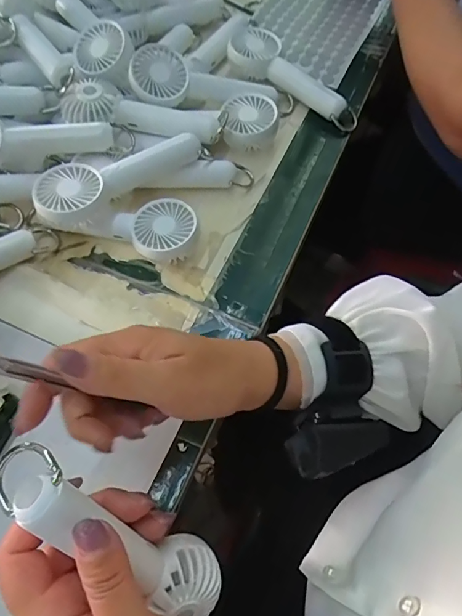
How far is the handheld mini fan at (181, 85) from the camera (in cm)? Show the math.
Edge pixels: (136, 51), (278, 103)
Actual size ≈ 14.8 cm
Apparent size = √((278 - 136)² + (103 - 51)²) = 151 px
Focal length ≈ 450 px
Distance = focal length · actual size / apparent size = 450 · 14.8 / 151 = 44.1 cm
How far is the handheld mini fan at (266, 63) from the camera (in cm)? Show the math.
Edge pixels: (227, 45), (357, 118)
Actual size ≈ 15.6 cm
Apparent size = √((357 - 227)² + (118 - 45)²) = 149 px
Distance = focal length · actual size / apparent size = 450 · 15.6 / 149 = 47.1 cm
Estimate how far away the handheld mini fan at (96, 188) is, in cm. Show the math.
Edge pixels: (32, 200), (197, 158)
Actual size ≈ 14.5 cm
Apparent size = √((197 - 32)² + (200 - 158)²) = 170 px
Distance = focal length · actual size / apparent size = 450 · 14.5 / 170 = 38.4 cm
